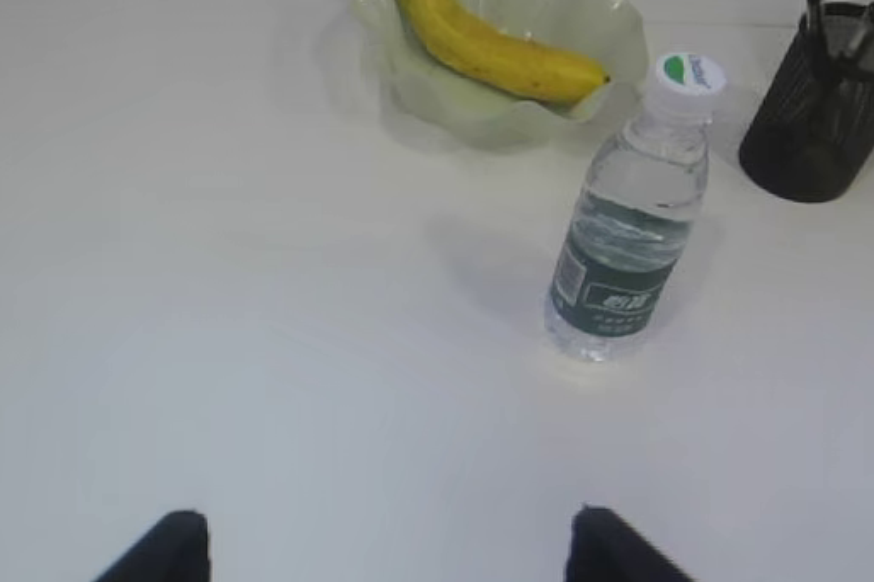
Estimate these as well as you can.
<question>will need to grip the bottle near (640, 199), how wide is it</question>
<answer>About 0.054 m.</answer>
